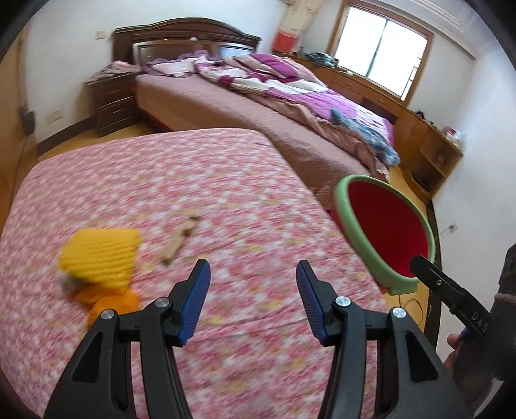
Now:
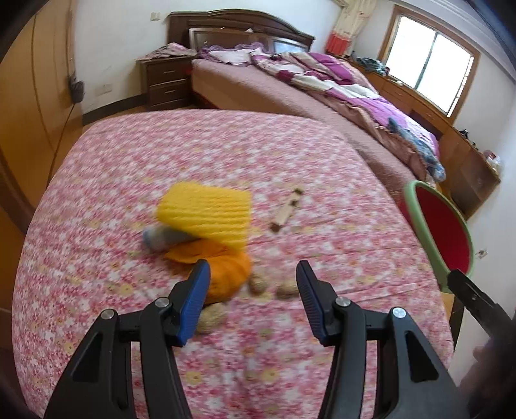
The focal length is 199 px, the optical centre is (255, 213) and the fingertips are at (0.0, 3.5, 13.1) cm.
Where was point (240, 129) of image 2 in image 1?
[150, 156]
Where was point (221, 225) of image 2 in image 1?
[103, 270]
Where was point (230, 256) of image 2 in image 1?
[117, 296]
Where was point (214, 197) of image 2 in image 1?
[102, 241]
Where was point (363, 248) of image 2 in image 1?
[268, 270]
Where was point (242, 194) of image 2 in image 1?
[127, 235]
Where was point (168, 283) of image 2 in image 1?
[84, 319]
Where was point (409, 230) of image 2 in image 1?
[338, 236]
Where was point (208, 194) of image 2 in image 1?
[98, 240]
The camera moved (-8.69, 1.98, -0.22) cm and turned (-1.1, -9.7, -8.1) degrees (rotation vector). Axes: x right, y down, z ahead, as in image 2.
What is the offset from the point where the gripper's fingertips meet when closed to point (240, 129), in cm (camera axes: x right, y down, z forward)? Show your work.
In image 1: (150, 156)
Lens distortion: too large to triangulate
Depth by eye: about 32.5 cm
Right of the camera: about -2.7 cm
Down from the camera: about -14.6 cm
From the fingertips = (right, down, depth) - fingertips = (-2.7, -14.6, 32.5) - (0.0, 3.5, 13.1) = (-2.7, -18.1, 19.4) cm
Between the fingers? no
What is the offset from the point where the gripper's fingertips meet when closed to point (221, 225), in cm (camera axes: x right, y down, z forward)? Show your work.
In image 1: (103, 270)
Lens distortion: too large to triangulate
Depth by eye: about 15.5 cm
Right of the camera = (x - centre x) * depth / focal length = (221 - 255) * 15.5 / 199 = -2.6 cm
Down from the camera = (y - centre y) * depth / focal length = (225 - 213) * 15.5 / 199 = 0.9 cm
From the fingertips = (right, down, depth) - fingertips = (-2.6, 0.9, 15.5) - (0.0, 3.5, 13.1) = (-2.6, -2.6, 2.4) cm
Between the fingers? no
